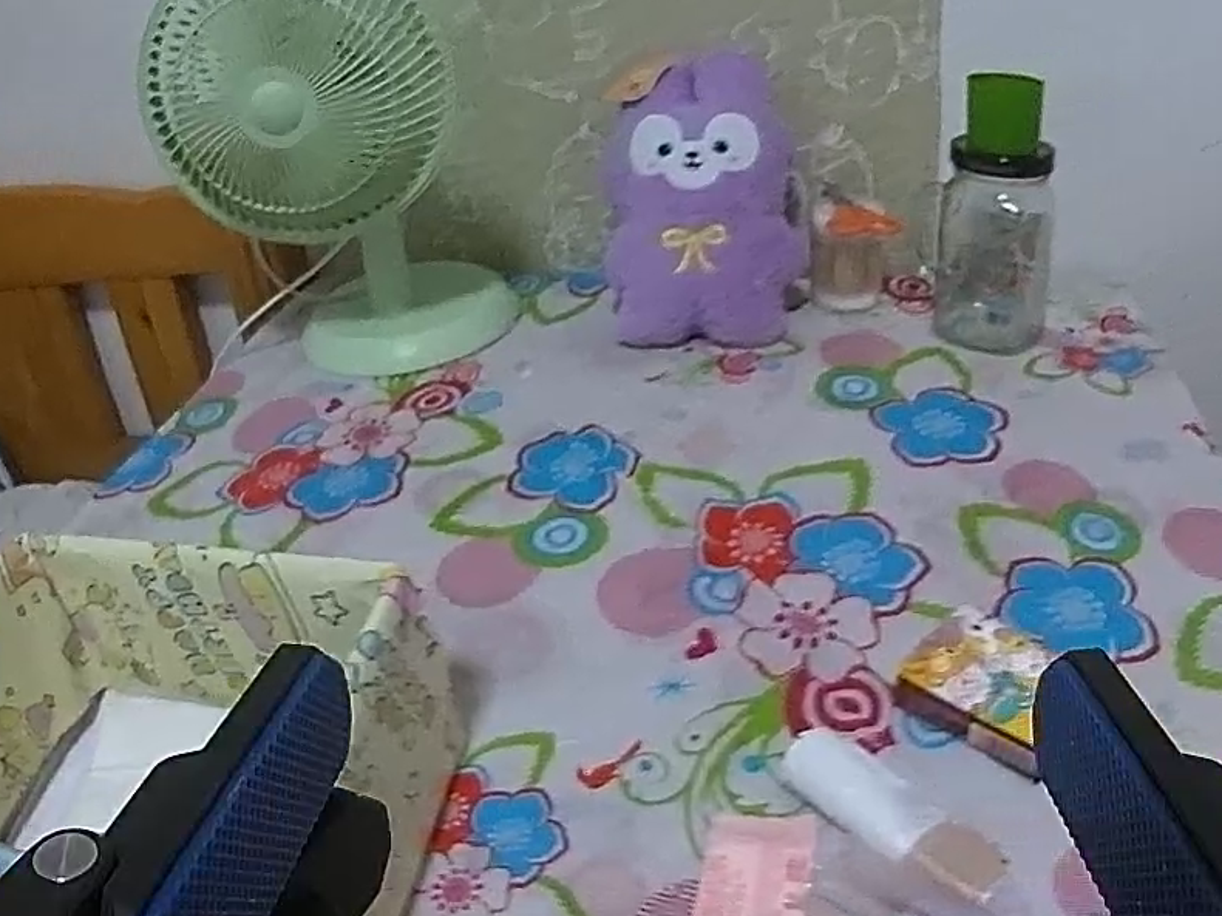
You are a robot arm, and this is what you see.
- is the purple plush toy near (700, 258) over 8 centimetres wide
Return a boolean.
- True
- farther from camera: the purple plush toy near (700, 258) or the pale yellow fabric box near (74, 614)?
- The purple plush toy.
